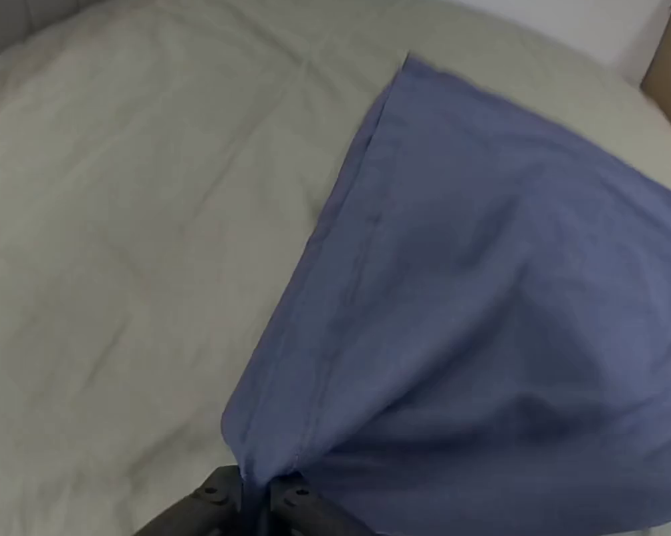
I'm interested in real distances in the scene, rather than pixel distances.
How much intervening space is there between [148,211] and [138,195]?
0.062 feet

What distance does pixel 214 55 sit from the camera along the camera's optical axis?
1.261ft

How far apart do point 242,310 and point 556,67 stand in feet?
2.665

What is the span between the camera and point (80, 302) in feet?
0.548

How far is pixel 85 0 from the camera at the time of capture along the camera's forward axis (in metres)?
0.568

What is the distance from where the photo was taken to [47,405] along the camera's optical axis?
13.0 centimetres

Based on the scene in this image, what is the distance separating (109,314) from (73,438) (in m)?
0.066

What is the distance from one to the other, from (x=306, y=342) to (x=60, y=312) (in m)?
0.130

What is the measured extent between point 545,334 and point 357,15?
605mm

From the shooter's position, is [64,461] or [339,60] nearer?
[64,461]

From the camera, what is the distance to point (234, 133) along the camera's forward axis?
0.279 m

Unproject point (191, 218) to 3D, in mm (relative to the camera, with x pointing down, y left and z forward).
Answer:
(-31, 85, 216)

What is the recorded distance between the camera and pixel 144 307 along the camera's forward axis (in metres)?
0.173

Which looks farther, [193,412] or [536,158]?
[536,158]

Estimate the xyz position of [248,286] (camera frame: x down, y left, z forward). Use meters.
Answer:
(0.009, 0.044, 0.191)

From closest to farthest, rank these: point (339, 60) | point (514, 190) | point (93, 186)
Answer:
1. point (93, 186)
2. point (514, 190)
3. point (339, 60)

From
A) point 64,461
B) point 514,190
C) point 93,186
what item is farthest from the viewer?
point 514,190

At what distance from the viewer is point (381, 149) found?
11.25 inches

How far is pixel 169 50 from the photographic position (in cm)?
39.2

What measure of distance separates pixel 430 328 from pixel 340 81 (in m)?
0.291

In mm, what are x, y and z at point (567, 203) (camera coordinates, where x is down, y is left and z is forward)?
(-56, -193, 281)

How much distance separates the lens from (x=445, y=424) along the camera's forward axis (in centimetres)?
15.4

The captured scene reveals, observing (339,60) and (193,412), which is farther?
(339,60)
